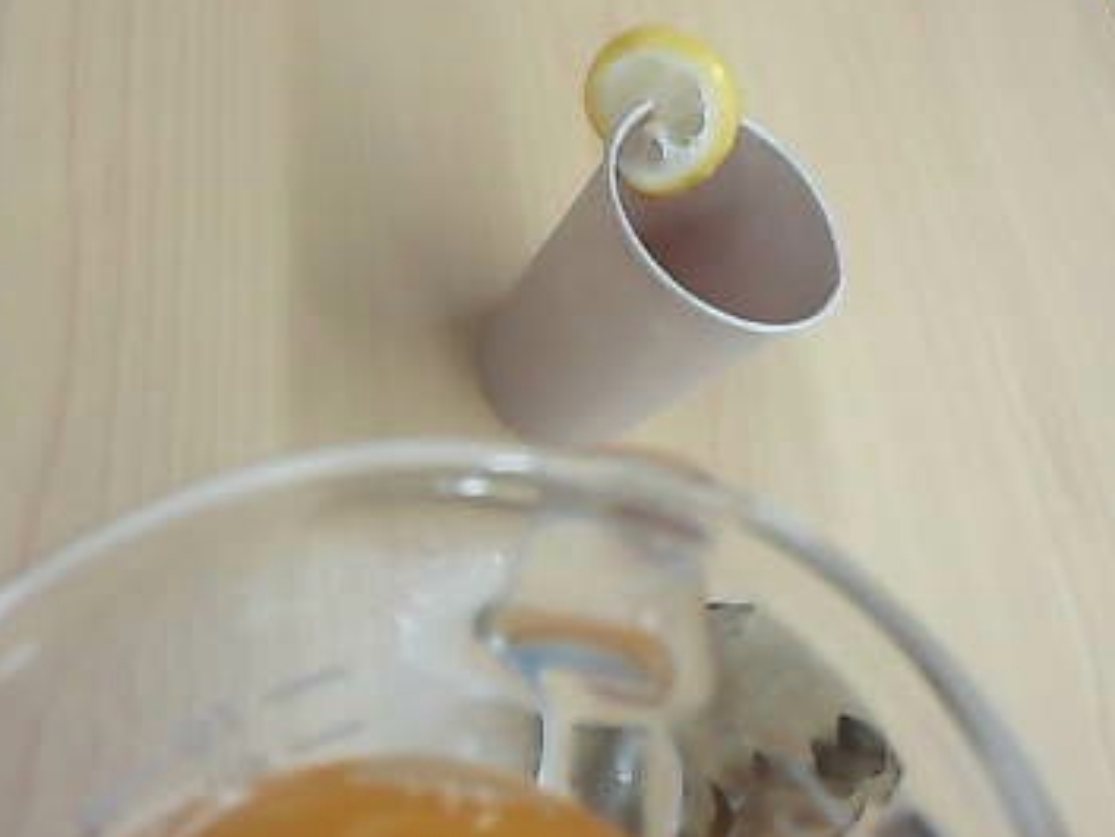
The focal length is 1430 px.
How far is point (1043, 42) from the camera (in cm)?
74.8
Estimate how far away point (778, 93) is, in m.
0.586
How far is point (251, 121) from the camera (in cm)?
42.4
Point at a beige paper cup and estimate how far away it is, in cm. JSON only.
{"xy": [645, 292], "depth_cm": 35.2}
